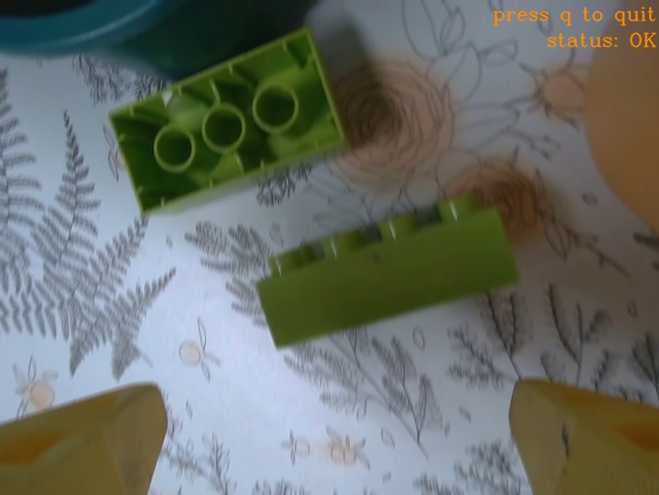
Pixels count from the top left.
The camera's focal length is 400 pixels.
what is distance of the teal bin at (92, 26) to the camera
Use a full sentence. From the lens, the teal bin at (92, 26) is about 68mm away.
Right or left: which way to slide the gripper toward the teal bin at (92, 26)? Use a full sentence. For alignment with the teal bin at (92, 26), the direction of travel is left.
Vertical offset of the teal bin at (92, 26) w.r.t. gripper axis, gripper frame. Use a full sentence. The end-effector-frame vertical offset from the gripper line to the teal bin at (92, 26) comes out to 77mm up.
